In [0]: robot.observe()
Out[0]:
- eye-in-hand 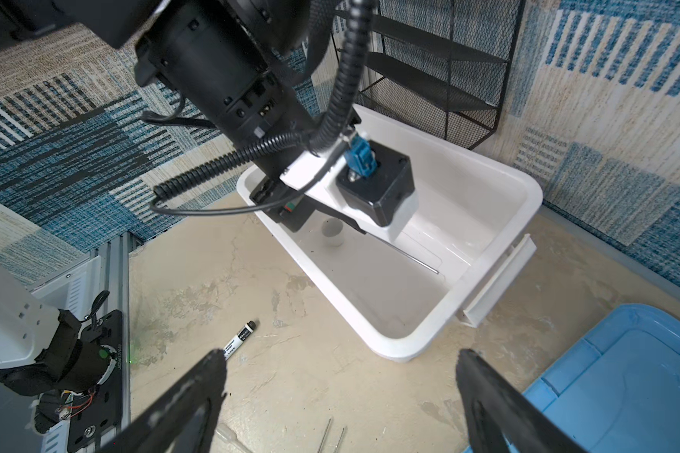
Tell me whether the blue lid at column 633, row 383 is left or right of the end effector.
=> right
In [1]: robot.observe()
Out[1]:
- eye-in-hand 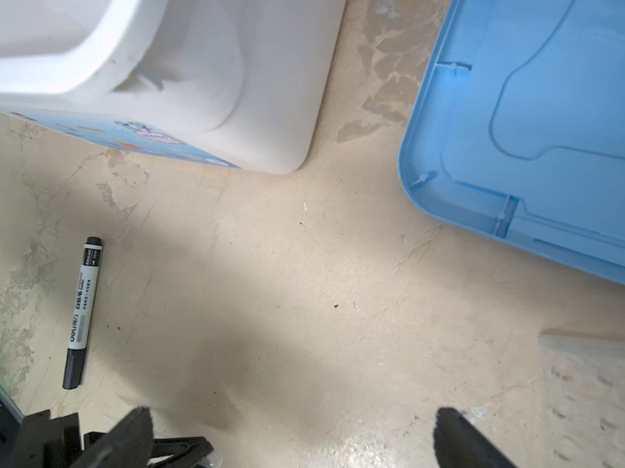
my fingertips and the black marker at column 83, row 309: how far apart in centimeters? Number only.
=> 32.3
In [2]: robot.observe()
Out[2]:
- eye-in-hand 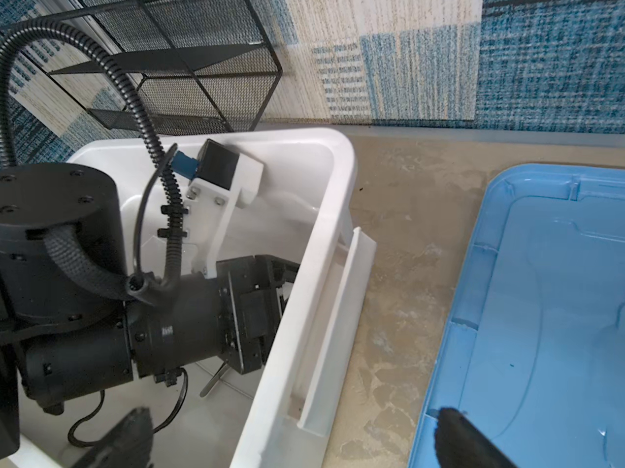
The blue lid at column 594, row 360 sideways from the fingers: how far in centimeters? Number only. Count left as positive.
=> -22.3
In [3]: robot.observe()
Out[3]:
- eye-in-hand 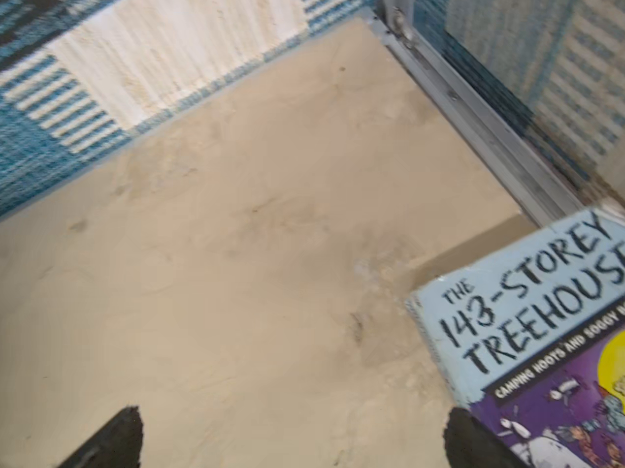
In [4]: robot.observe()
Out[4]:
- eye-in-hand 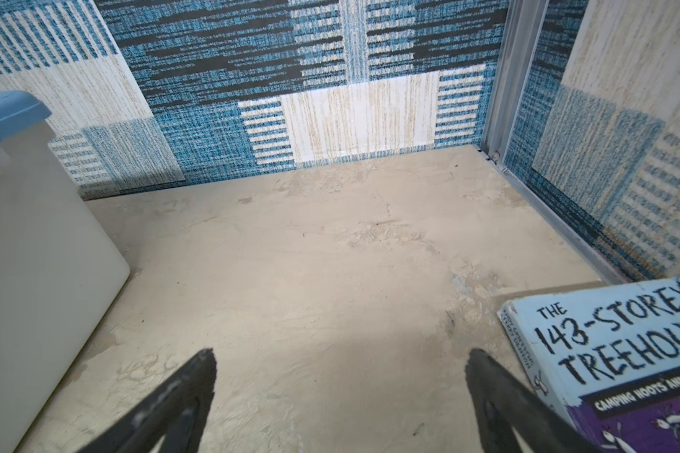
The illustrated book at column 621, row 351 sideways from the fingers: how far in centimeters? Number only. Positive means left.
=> -18.0
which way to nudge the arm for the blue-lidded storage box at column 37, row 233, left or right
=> left
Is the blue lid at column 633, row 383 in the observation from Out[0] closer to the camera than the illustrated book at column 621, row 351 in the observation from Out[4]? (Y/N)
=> N
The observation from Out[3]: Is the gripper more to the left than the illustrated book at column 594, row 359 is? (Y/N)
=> Y
